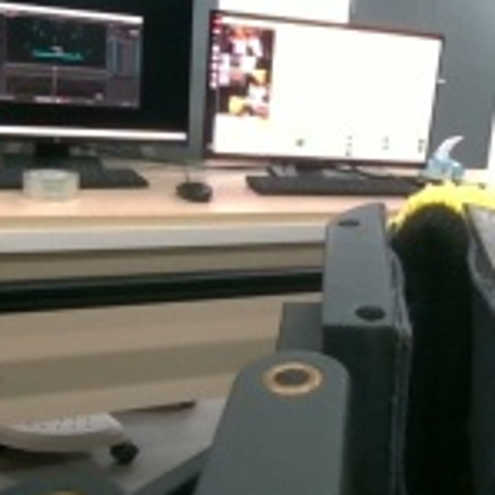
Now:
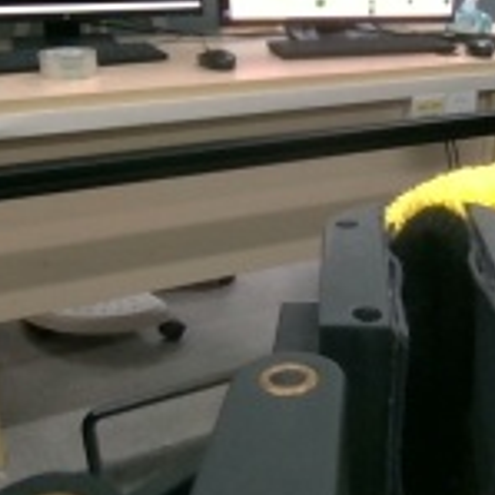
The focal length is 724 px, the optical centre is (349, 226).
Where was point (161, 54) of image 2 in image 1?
[142, 182]
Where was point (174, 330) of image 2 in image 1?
[126, 453]
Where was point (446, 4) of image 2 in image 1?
[420, 152]
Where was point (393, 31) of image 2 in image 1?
[369, 173]
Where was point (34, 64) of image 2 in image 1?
[18, 183]
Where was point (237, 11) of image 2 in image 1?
[220, 145]
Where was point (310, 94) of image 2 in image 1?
[280, 230]
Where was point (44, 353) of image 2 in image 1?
out of view
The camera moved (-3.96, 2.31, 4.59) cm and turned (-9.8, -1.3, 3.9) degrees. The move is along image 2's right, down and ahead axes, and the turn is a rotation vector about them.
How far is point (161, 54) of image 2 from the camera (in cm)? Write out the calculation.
Same point in image 1: (142, 182)
Lens distortion: small
With the camera's turn undone = (142, 182) rotated by (9.8, 1.3, -3.9) degrees = (148, 70)
Parallax in y = 70 - 54 = 16 px
Pixels from centre = 70 - 226 = -156 px
Depth = (focal length · move down - pixels from centre · move ahead) / parallax = (724 · 2.31 - (-156) · 4.59) / 16 = (1672.44 - (-716.04)) / 16 = 2388.48 / 16 = 149.3 cm
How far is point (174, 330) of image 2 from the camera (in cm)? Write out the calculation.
Same point in image 1: (126, 453)
Lens distortion: small
With the camera's turn undone = (126, 453) rotated by (9.8, 1.3, -3.9) degrees = (163, 335)
Parallax in x = 163 - 174 = -11 px
Pixels from centre = 163 - 349 = -186 px
Depth = (focal length · move right - pixels from centre · move ahead) / parallax = (724 · (-3.96) - (-186) · 4.59) / (-11) = (-2867.04 - (-853.74)) / (-11) = -2013.3 / (-11) = 183.0 cm
